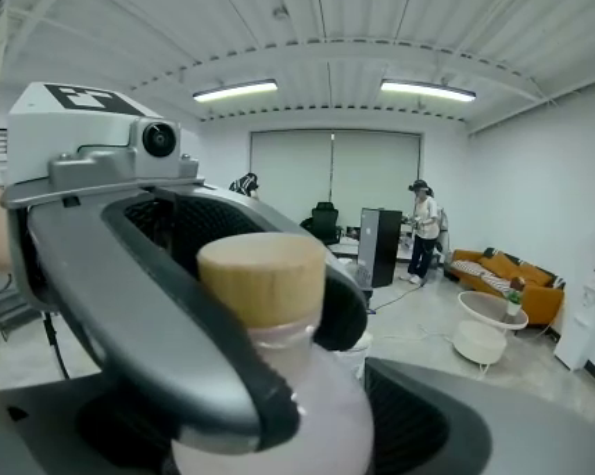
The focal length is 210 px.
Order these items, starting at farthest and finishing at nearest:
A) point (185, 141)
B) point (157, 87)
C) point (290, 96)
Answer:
point (185, 141) > point (290, 96) > point (157, 87)

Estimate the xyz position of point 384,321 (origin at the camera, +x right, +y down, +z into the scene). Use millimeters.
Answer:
(931, 866, 2025)

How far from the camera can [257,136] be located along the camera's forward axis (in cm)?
458.3

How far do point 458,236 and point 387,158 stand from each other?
214.7 centimetres

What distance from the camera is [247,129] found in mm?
4435

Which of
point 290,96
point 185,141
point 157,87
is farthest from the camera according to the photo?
point 185,141

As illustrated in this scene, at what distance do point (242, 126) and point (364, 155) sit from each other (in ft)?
9.039

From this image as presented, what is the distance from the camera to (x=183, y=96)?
3045 millimetres

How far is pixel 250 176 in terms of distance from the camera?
3520 mm

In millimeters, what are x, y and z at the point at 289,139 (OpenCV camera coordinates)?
(-155, -2184, 4462)

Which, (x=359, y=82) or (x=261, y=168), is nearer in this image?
(x=359, y=82)

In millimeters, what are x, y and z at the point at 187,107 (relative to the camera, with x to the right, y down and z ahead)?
(-2116, -2679, 3552)

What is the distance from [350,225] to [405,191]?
136.2 centimetres

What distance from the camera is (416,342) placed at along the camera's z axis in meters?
1.671

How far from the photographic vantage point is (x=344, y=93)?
330.0cm

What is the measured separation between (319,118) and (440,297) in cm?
391.8

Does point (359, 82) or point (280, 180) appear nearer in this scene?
point (359, 82)

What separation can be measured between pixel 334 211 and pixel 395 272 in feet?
5.442

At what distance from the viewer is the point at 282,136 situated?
14.688 ft

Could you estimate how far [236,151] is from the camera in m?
4.592

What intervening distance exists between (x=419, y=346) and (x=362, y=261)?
5.087ft

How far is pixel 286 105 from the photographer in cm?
389.7

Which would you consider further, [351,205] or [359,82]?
[351,205]
